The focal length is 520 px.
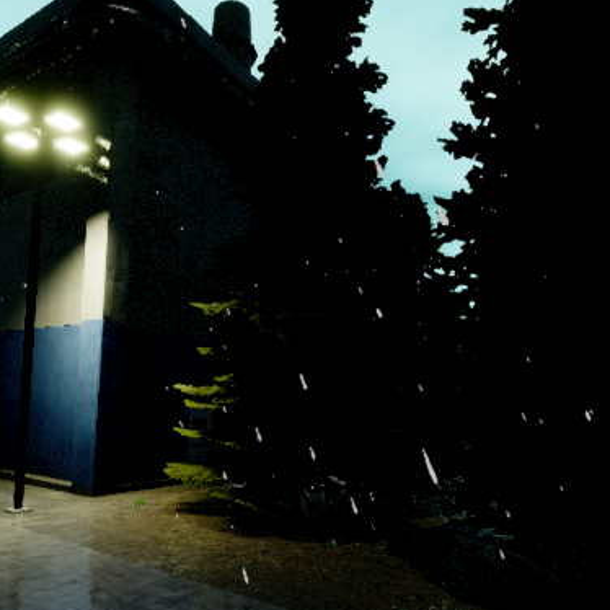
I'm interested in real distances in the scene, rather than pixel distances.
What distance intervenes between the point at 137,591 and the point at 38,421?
1170 centimetres

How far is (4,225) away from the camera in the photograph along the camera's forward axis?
19.1 metres

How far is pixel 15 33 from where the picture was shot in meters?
18.7

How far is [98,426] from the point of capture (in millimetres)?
14336

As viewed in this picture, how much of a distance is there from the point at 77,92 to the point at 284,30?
7499 millimetres

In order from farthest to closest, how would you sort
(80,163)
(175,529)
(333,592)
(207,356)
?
(80,163) > (207,356) > (175,529) > (333,592)

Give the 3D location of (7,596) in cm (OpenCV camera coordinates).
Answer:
(-402, 392, 613)

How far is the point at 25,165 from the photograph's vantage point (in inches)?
757

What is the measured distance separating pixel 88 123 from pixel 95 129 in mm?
1338

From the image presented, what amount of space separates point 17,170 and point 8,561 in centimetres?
1641

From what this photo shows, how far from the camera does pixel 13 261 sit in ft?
60.6

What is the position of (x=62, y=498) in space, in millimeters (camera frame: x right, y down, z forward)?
(-6923, 5508, 13529)

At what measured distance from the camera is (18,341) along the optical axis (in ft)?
57.6

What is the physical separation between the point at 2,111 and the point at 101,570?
36.4ft

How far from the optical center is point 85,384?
14.7 meters

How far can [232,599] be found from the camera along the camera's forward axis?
22.2 feet

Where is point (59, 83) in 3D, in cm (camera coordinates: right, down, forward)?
(-879, -774, 1862)

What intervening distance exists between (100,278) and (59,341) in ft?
10.2

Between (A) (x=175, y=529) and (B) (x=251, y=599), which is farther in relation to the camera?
(A) (x=175, y=529)

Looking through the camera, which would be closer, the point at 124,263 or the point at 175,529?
the point at 175,529

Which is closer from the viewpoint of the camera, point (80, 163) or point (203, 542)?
point (203, 542)

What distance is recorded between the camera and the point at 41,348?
16.8 m

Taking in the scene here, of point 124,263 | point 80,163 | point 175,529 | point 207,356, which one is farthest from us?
point 80,163
